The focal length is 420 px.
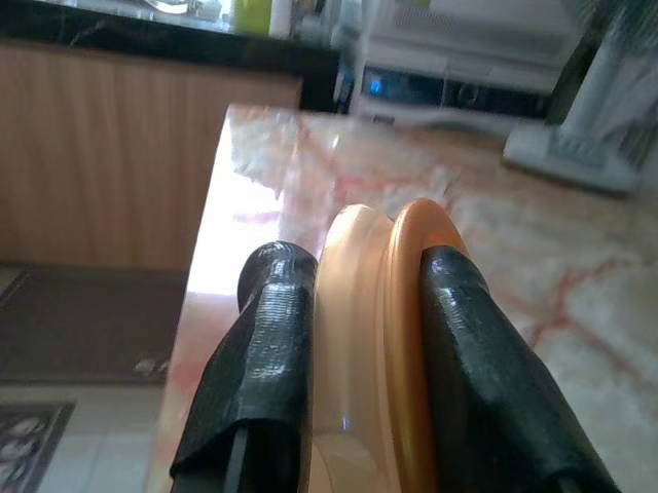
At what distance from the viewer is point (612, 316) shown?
15.69 inches

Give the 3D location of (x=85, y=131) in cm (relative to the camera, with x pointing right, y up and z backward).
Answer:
(-62.6, 29.4, -103.0)

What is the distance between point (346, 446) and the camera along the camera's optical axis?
75 millimetres

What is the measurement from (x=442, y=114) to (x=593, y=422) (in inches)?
34.24

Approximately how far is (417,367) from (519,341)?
0.72 inches

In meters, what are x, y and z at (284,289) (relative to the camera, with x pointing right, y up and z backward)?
(-0.010, -0.008, -0.078)

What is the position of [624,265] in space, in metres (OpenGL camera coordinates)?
(0.351, -0.020, -0.507)

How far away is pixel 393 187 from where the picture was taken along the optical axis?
58.3cm

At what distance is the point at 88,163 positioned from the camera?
3.512 feet

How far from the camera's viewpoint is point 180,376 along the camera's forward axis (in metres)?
0.260

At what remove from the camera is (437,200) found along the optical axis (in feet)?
1.872

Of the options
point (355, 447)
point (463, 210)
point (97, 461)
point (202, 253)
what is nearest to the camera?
point (355, 447)

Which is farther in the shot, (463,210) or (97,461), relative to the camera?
(97,461)

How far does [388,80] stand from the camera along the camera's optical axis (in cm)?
98.3

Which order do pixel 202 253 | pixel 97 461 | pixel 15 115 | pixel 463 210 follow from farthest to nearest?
pixel 15 115
pixel 97 461
pixel 463 210
pixel 202 253

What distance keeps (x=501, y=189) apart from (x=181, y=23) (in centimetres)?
80.6

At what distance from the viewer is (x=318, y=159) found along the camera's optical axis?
2.054 ft

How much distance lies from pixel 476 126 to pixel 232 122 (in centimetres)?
63.3

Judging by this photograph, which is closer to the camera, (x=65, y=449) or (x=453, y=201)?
(x=453, y=201)

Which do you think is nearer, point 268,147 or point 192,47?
point 268,147

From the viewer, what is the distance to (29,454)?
2.795 feet

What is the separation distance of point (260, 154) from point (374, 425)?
564mm
